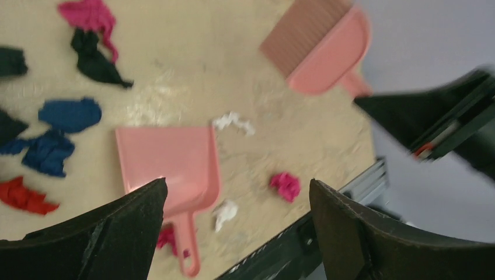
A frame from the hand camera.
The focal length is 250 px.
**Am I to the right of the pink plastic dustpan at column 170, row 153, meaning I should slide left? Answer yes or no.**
Yes.

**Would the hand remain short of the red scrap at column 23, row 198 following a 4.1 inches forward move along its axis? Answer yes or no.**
No.

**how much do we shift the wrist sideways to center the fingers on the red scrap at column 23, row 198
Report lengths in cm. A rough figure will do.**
Left 22 centimeters.

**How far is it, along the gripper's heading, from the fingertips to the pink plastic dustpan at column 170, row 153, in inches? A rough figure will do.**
Roughly 6 inches.

